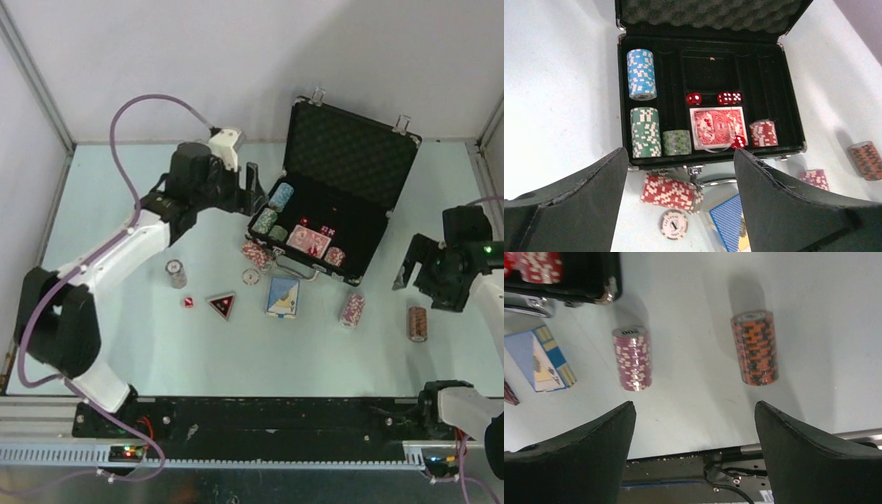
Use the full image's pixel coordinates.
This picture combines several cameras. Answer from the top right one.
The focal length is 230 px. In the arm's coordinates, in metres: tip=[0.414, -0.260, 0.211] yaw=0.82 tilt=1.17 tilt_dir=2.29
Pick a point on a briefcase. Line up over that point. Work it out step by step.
Briefcase: pixel (710, 74)
Spot straight below the gripper: (650, 172)
Offset right in the image ≈ 0.099 m
Offset up in the image ≈ 0.171 m
Image right, in the arm's axes = (cos(yaw), sin(yaw)) = (cos(0.82), sin(0.82)) = (0.682, 0.731)
Image up, in the arm's axes = (-sin(yaw), cos(yaw)) = (-0.731, 0.682)
Move = offset right × image right + offset up × image up = 0.099 × (0.682, 0.731) + 0.171 × (-0.731, 0.682) = (-0.057, 0.189) m
Goal = tip + move = (0.414, -0.260) + (-0.057, 0.189) = (0.357, -0.071) m
Length of the move = √((-0.057)² + 0.189²) = 0.197 m
Already lined up (within 0.02 m)? 0.197 ≥ 0.02, so no
